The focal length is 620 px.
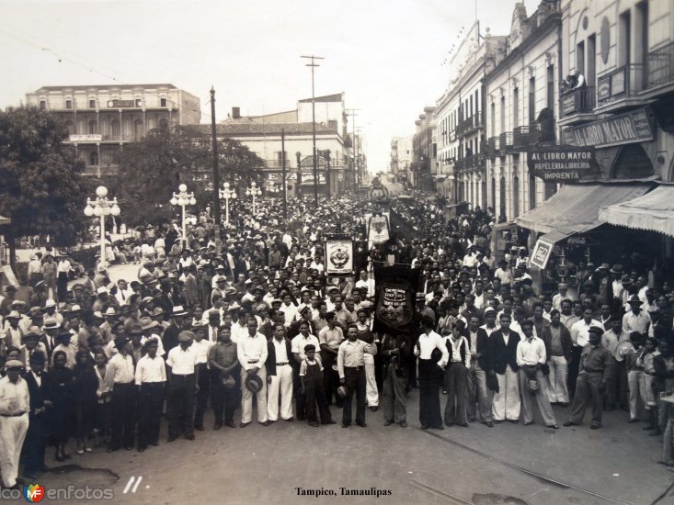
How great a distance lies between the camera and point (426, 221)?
1090 inches

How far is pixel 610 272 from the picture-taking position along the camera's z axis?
1182 cm

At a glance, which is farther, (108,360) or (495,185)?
(495,185)

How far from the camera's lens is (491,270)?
1480 centimetres

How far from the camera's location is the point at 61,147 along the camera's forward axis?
53.1ft

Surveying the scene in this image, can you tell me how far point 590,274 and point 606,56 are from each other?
18.0 ft

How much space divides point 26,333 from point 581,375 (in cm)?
791

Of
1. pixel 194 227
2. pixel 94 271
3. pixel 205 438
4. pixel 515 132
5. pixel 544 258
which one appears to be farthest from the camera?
pixel 194 227

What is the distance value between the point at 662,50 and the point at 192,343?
9903 millimetres

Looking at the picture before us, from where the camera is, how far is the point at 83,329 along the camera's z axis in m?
8.96

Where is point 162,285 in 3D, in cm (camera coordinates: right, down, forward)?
(-346, 65, 1230)

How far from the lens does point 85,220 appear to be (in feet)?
55.6

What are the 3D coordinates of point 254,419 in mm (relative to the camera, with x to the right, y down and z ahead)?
(-1228, 2474, 9237)

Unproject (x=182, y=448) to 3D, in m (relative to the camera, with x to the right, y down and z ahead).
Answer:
(-2.02, 2.57, 8.13)

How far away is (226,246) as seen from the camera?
759 inches

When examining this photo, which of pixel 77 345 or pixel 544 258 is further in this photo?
pixel 544 258

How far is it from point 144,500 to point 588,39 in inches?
586

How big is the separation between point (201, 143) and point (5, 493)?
2165 cm

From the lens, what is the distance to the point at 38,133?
1500 cm

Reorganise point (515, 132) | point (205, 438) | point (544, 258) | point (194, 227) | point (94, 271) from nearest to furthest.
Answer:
point (205, 438) → point (544, 258) → point (94, 271) → point (515, 132) → point (194, 227)

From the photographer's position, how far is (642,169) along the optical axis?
1343 cm

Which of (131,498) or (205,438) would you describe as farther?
(205,438)

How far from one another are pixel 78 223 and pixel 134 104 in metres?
8.26
